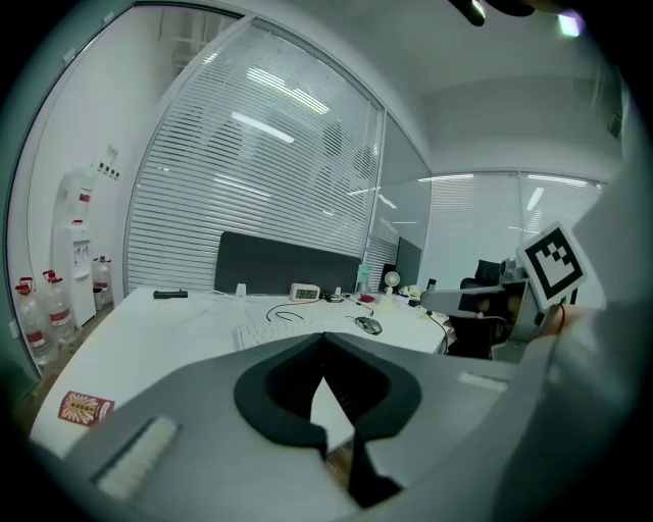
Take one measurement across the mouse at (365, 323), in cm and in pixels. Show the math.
Actual size ≈ 11.6 cm
Opposite edges: (354, 318), (382, 332)
Size in pixels = √((382 - 354)² + (332 - 318)²) = 31 px
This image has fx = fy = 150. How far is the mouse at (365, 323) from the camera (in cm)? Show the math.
Depth = focal length × actual size / size in pixels = 150 × 11.6 / 31 = 56.1 cm
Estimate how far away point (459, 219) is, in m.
1.593
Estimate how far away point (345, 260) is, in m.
0.905
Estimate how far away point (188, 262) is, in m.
0.473
